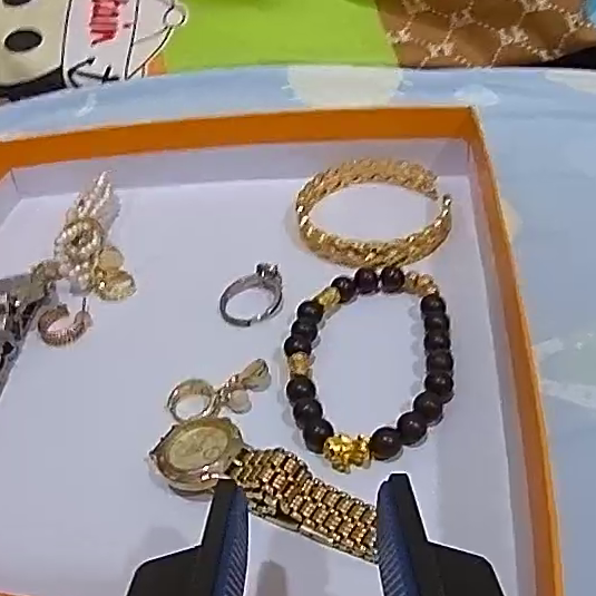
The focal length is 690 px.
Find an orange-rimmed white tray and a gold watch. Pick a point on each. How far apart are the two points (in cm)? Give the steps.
Orange-rimmed white tray: pixel (55, 520), depth: about 16.5 cm
Gold watch: pixel (203, 450), depth: about 17.0 cm
Offset in the image plane: about 4.3 cm
Depth offset = 17.0 - 16.5 = 0.5 cm
Straight-line distance = sqrt(offset in the image plane^2 + depth offset^2) = sqrt(4.3^2 + 0.5^2) = 4.3 cm
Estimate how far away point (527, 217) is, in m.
0.248
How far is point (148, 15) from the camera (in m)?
0.441
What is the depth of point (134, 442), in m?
0.184
